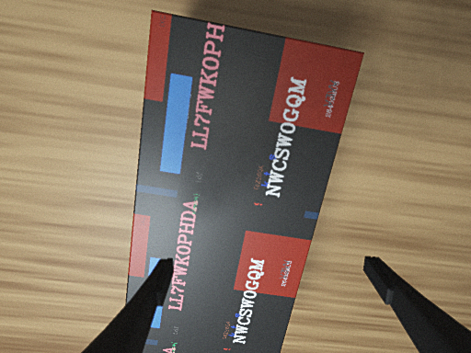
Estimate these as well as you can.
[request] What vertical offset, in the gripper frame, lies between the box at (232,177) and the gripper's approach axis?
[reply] 0.023 m up
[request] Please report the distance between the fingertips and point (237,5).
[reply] approximately 0.131 m
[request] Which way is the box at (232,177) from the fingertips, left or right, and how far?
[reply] 0.013 m to the left
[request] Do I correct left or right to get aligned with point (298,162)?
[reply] right
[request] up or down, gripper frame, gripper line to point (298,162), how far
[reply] 0.030 m up
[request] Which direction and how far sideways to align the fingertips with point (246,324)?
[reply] 0.006 m to the left
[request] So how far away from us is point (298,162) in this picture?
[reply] approximately 0.126 m
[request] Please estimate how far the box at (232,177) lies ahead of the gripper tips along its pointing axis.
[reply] approximately 0.026 m
